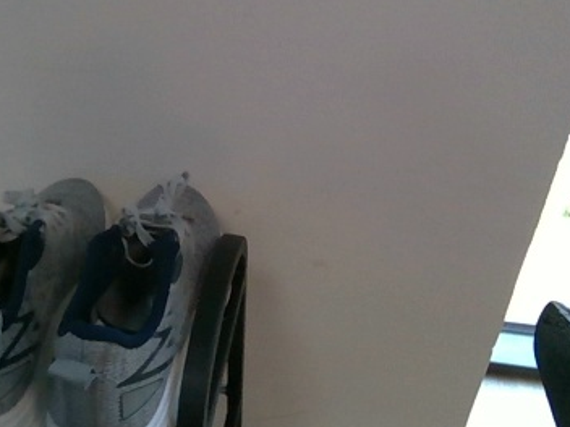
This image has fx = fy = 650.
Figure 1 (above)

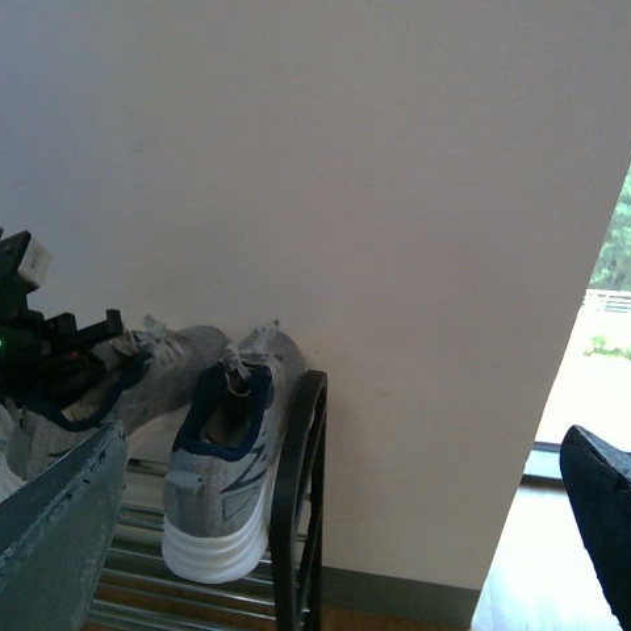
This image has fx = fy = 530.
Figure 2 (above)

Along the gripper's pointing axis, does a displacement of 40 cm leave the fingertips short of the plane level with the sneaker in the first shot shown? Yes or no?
No
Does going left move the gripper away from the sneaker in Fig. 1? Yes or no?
No
